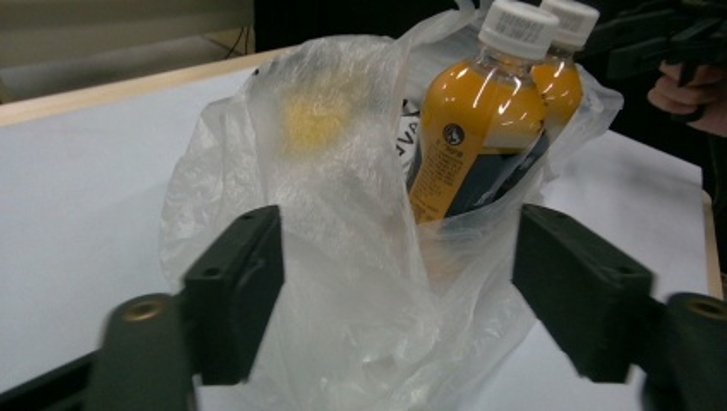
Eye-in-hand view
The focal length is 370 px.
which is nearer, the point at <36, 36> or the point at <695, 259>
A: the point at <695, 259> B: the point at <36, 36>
A
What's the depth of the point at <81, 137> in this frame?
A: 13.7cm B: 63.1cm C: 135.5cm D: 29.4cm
D
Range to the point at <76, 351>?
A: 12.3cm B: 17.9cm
B
